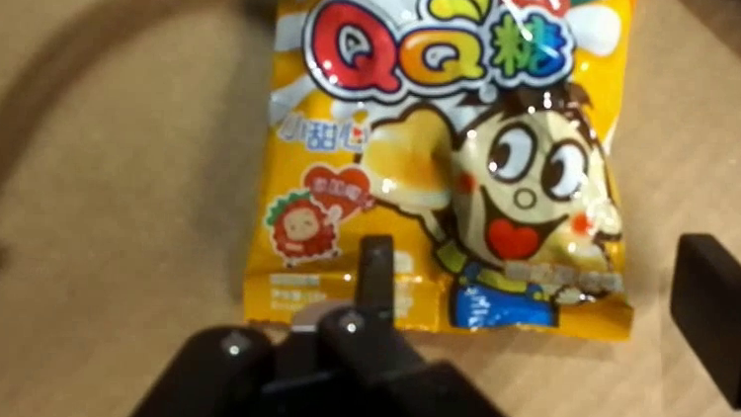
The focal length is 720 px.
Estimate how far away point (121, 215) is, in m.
0.176
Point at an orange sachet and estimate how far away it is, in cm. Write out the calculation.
Position in the image: (453, 110)
Endpoints: (272, 87), (618, 110)
Apparent size = sqrt((618 - 272)^2 + (110 - 87)^2) = 347 px
Physical size ≈ 7.8 cm
Depth = focal length * physical size / apparent size = 720 * 7.8 / 347 = 16.2 cm
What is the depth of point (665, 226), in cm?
17.5
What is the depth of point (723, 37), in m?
0.175
